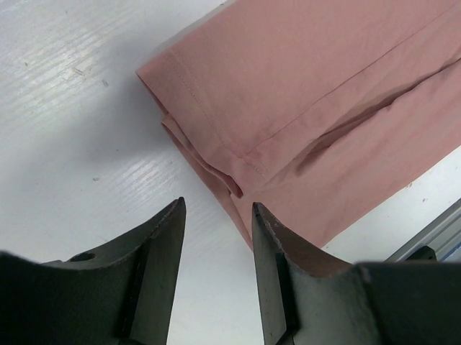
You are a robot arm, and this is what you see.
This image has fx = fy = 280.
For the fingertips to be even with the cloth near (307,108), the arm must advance 0.10 m.
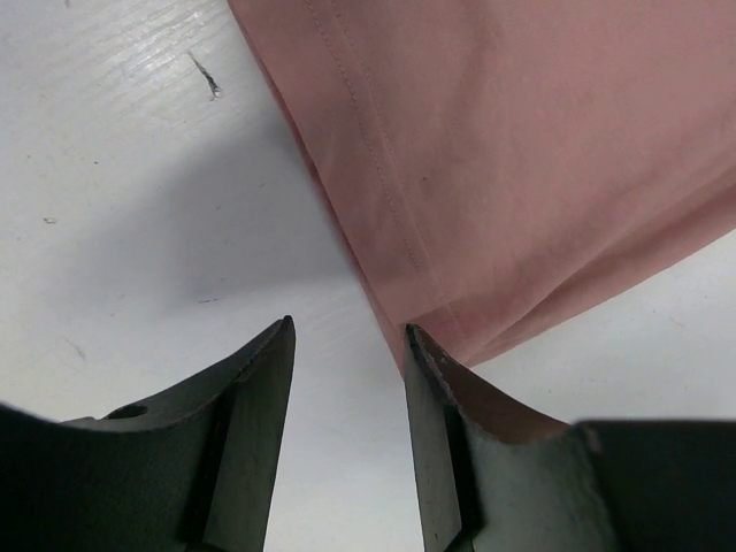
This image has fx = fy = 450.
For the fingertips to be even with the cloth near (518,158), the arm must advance 0.06 m.
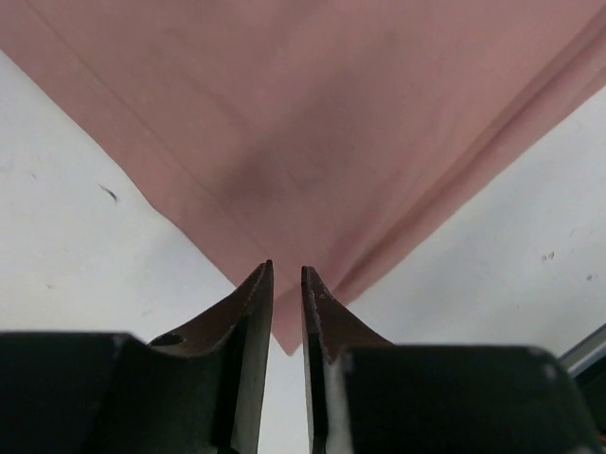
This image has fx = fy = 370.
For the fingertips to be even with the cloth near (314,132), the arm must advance 0.09 m.
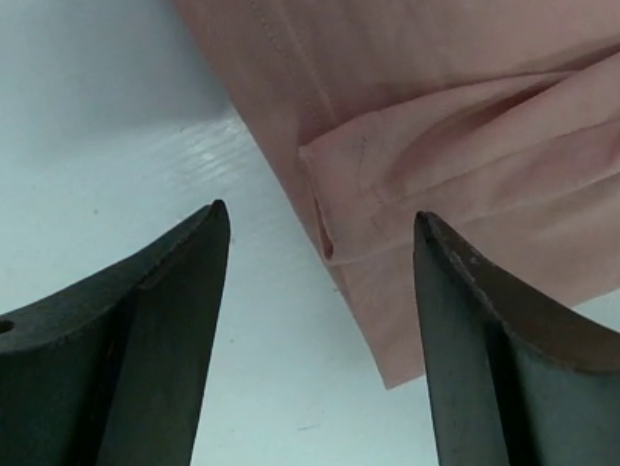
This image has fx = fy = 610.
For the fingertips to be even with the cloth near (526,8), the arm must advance 0.07 m.
